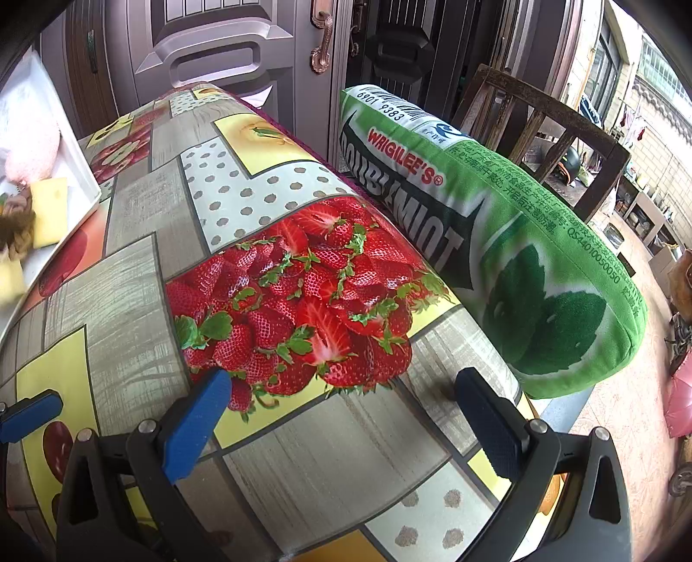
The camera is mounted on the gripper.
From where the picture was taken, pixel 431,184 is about 319 mm away.
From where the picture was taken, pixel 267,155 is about 197 mm away.
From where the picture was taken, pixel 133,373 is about 102 mm away.
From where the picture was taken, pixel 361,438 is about 96 mm away.
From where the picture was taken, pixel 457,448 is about 94 mm away.
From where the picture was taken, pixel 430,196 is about 325 mm away.
